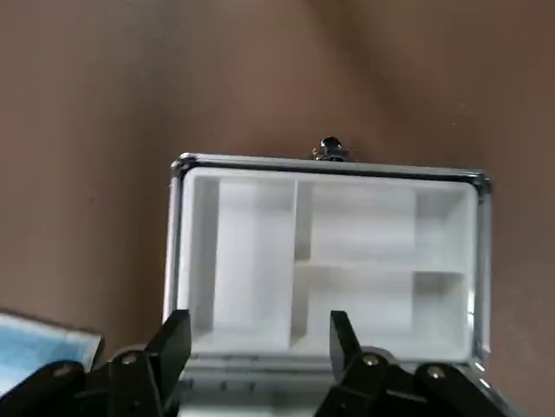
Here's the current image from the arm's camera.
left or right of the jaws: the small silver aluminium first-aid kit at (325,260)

right

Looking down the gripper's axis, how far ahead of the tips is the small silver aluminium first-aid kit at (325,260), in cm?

13.3 cm

